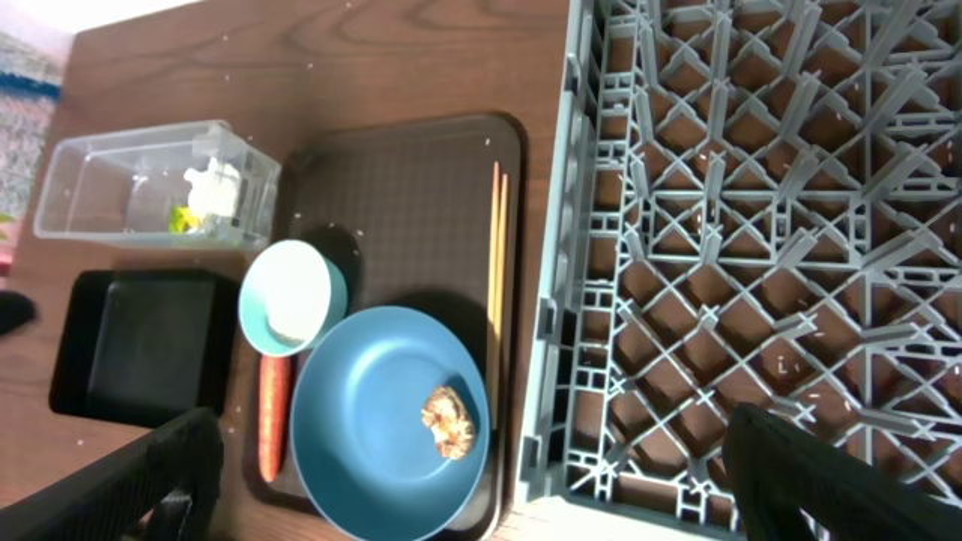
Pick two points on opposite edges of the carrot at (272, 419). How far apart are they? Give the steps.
Actual size ~ 12.7 cm
Edge pixels: (270, 481), (276, 358)
Apparent size = sqrt((276 - 270)**2 + (481 - 358)**2) = 123 px
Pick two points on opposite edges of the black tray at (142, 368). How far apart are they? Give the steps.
Actual size ~ 19.4 cm
Edge pixels: (132, 423), (157, 271)
Apparent size = sqrt((157 - 132)**2 + (423 - 271)**2) = 154 px
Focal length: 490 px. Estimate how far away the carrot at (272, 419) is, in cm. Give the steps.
Distance from the camera = focal length * actual size / apparent size = 490 * 12.7 / 123 = 50.6 cm
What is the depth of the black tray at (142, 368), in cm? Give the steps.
Distance from the camera = focal length * actual size / apparent size = 490 * 19.4 / 154 = 61.7 cm
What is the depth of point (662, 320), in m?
0.398
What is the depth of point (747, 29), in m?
0.411
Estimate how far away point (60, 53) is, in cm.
86.2
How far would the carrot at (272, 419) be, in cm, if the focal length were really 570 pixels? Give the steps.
Distance from the camera = focal length * actual size / apparent size = 570 * 12.7 / 123 = 58.9 cm
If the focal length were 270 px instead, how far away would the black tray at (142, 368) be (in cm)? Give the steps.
Distance from the camera = focal length * actual size / apparent size = 270 * 19.4 / 154 = 34.0 cm
